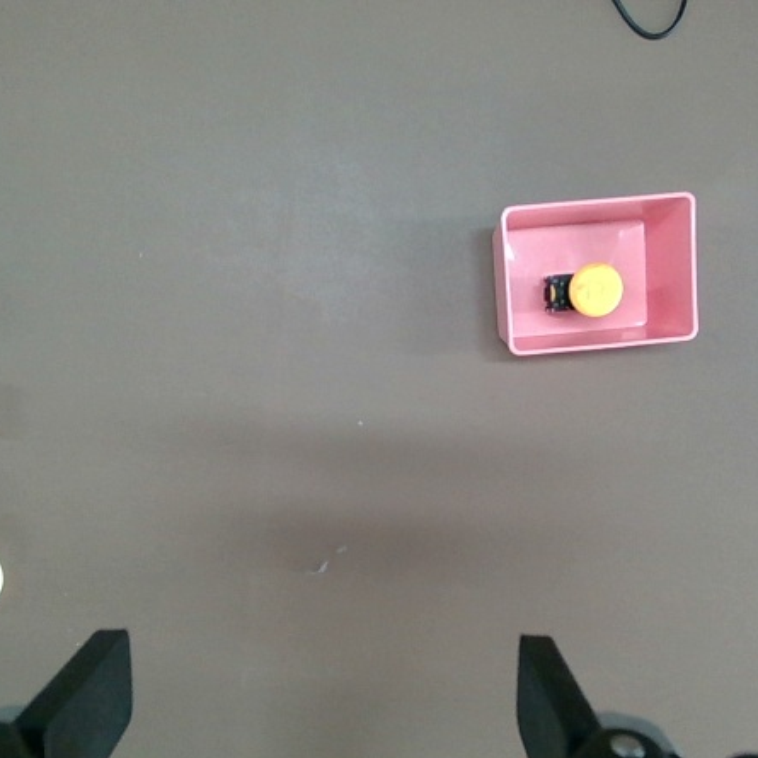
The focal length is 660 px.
in-plane offset from the tool axis to the yellow button ... right 174 millimeters and up 114 millimeters
axial distance tip to the yellow button ... 327 millimeters
